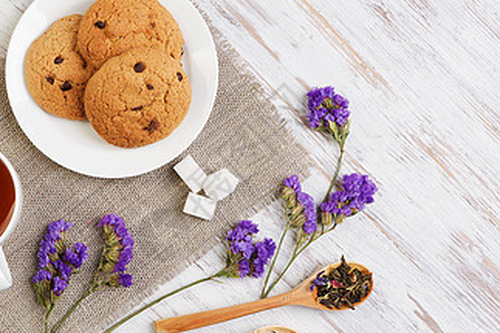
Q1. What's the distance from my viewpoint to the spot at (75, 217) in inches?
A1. 27.3 inches

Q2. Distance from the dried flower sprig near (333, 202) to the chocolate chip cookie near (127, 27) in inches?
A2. 8.2 inches

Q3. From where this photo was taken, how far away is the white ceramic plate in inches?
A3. 26.2 inches

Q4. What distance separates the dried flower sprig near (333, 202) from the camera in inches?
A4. 27.5 inches

